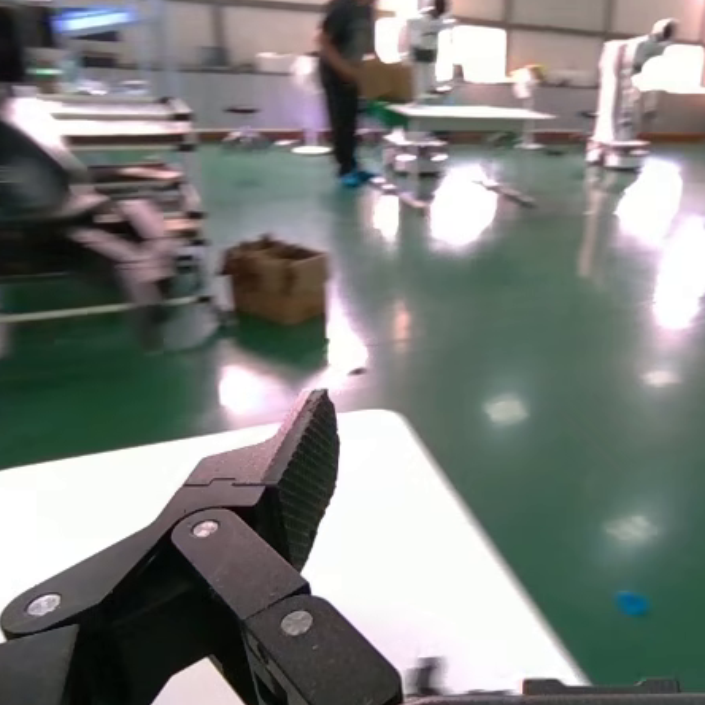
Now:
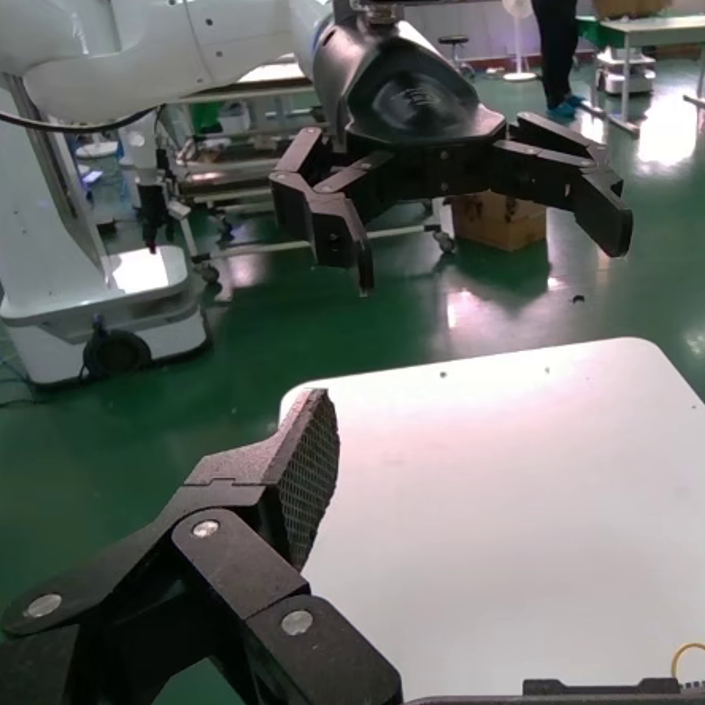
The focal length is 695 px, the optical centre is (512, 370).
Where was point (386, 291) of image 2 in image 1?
[147, 366]
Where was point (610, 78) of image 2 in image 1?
[400, 158]
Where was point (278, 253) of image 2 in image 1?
[24, 324]
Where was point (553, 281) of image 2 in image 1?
[332, 355]
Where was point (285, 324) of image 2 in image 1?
[21, 404]
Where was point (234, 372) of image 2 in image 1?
out of view
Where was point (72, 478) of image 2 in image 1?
out of view
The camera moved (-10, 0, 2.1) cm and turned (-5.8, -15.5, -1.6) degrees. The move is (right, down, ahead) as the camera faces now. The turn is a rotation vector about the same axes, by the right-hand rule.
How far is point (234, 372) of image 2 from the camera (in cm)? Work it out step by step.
Same point in image 1: out of view, so can't triangulate
Estimated depth ~ 235.1 cm
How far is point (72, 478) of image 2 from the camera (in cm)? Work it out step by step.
Same point in image 1: out of view, so can't triangulate
Estimated depth ~ 191.4 cm
